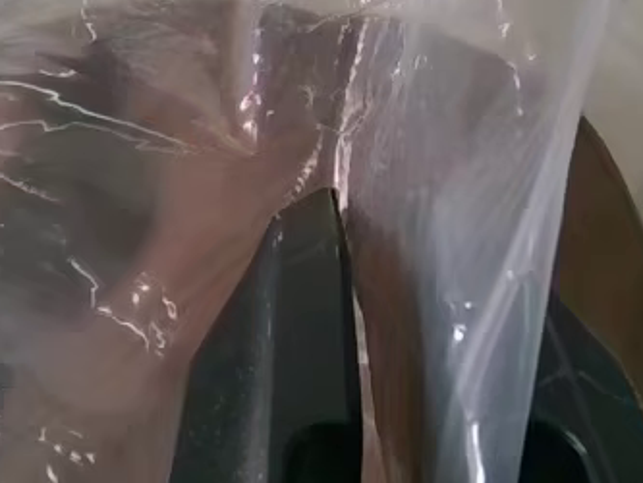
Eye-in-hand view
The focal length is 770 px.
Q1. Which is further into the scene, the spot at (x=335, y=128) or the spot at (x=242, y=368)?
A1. spot at (x=335, y=128)

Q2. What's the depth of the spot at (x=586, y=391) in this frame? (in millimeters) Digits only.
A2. 67

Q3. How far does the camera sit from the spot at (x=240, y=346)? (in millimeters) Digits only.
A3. 70

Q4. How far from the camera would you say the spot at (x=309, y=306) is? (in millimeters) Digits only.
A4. 72

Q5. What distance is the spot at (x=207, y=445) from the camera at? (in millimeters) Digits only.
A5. 63

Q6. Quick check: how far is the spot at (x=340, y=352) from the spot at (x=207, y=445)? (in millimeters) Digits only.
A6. 14

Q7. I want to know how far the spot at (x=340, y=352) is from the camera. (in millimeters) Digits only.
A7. 67

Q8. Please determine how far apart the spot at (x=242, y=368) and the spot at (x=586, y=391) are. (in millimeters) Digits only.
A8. 30

